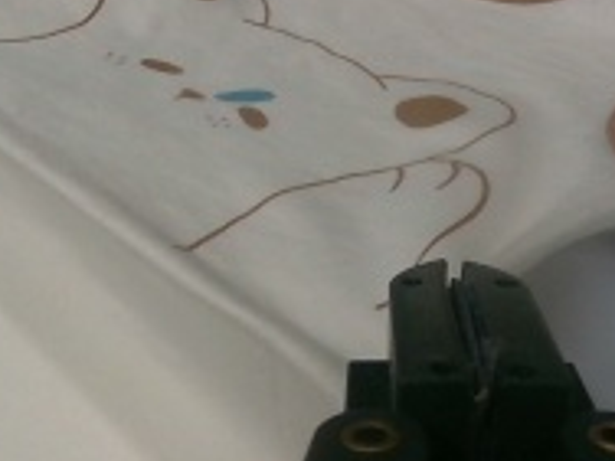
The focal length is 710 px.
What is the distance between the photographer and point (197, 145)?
8.58 inches

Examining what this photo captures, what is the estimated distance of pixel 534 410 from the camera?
0.239 feet

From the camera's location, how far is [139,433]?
178mm

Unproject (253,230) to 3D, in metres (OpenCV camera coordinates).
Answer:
(-0.014, 0.000, 0.192)

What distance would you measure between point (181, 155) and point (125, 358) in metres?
0.062

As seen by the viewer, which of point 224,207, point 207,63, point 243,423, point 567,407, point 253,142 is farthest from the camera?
point 207,63

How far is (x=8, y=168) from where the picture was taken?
216 mm

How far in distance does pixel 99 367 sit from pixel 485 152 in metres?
0.122

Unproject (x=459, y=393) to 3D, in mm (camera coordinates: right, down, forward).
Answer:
(17, 18, 76)

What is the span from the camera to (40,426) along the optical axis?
18.3 cm

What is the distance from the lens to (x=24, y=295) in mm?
207

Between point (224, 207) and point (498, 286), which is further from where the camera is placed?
point (224, 207)

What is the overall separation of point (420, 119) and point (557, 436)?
16.1 cm

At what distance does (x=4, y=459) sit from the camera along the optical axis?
0.180 m

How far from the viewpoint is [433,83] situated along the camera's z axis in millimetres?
231

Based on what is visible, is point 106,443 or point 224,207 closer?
point 106,443

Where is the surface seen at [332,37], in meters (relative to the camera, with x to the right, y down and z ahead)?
(0.009, -0.067, 0.254)

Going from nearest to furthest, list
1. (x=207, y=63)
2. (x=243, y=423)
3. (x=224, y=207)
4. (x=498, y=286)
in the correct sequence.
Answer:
1. (x=498, y=286)
2. (x=243, y=423)
3. (x=224, y=207)
4. (x=207, y=63)

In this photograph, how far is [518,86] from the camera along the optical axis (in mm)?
226

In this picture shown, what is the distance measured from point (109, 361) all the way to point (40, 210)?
0.163ft

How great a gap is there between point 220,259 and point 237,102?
2.66 inches

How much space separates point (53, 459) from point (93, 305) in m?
0.040

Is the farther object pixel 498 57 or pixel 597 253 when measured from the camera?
pixel 498 57
